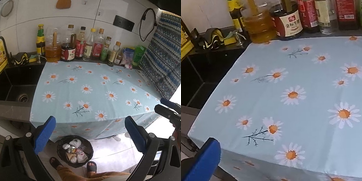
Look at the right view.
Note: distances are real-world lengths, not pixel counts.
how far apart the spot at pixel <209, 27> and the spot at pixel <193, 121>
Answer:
It comes to 57.9 cm.
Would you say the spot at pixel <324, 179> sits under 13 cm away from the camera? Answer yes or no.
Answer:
no
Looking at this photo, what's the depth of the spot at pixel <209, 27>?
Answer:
Close to 88.7 cm.
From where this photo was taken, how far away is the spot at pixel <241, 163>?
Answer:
Looks like 43.8 cm.
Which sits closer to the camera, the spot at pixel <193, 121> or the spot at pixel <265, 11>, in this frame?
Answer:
The spot at pixel <193, 121> is in front.
